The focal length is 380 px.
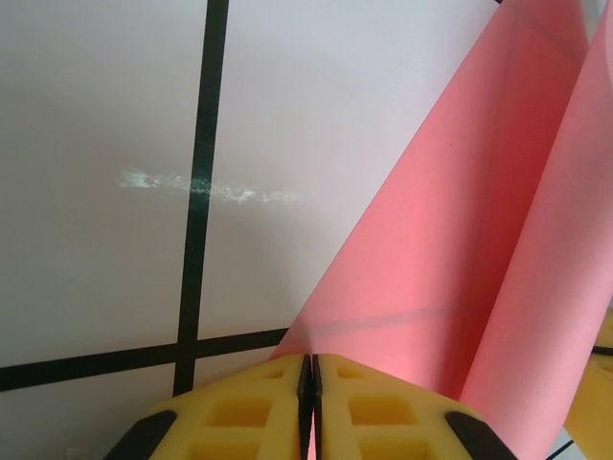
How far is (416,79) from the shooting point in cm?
9.9

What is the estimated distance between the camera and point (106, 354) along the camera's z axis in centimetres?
6.6

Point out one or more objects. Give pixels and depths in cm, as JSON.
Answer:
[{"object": "paper", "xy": [461, 241], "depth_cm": 12.2}]

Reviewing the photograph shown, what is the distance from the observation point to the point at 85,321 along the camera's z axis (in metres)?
0.063

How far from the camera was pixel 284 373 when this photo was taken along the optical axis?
0.257ft

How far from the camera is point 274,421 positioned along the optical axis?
0.204ft

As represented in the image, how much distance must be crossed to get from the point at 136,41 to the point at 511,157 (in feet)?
0.404

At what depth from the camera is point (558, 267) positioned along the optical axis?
107 mm

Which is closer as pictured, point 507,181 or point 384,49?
point 384,49

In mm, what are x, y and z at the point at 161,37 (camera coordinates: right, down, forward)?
(-24, -32, 62)

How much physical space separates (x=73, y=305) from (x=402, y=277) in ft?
0.267

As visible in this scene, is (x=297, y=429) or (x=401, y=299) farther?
(x=401, y=299)

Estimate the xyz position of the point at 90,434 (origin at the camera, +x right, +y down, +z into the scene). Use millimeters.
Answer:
(-38, 36, 66)

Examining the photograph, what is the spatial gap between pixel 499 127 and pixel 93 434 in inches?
5.42

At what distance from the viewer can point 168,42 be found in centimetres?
6.3

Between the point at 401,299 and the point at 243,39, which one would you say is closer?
the point at 243,39

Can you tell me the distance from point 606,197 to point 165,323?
0.378 ft

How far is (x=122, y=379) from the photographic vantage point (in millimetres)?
68
